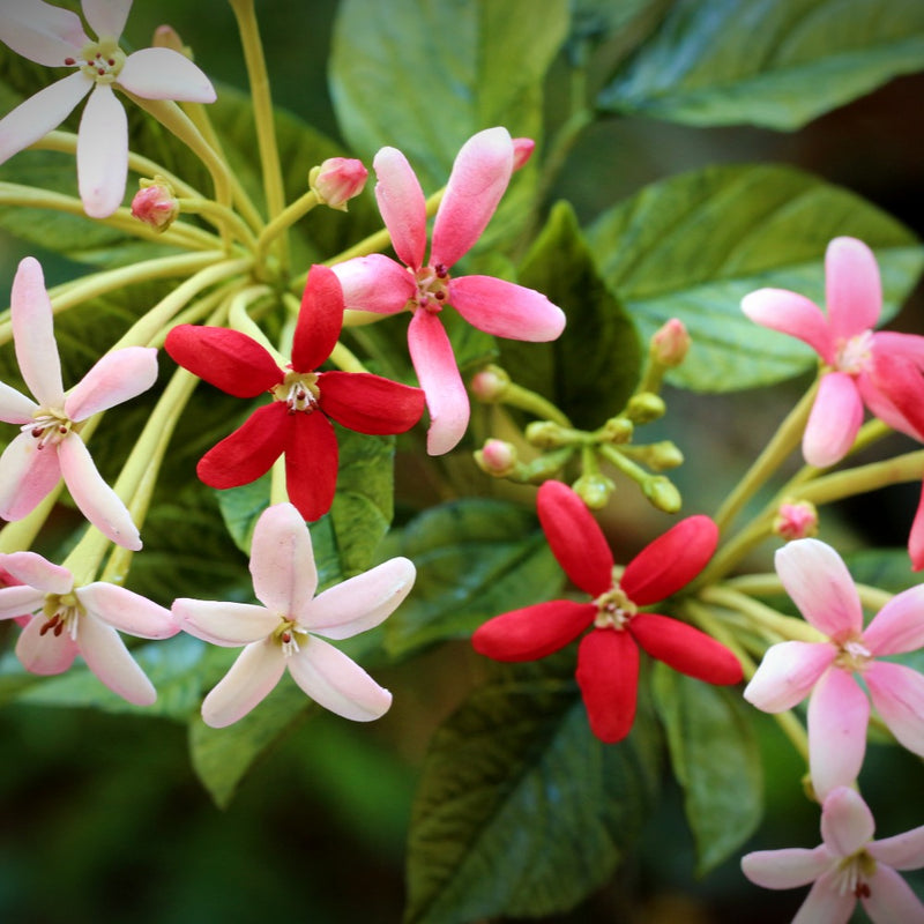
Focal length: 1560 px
Taking the red petal at (533,630) as the reference, the green leaf at (710,761) is farther away by 2 inches.
The distance from the camera to the surface at (362,110) minus the distance to the red flower at (612,611) comes out to 2 inches.
The flower bud at (337,180) is at a depth of 7 inches.
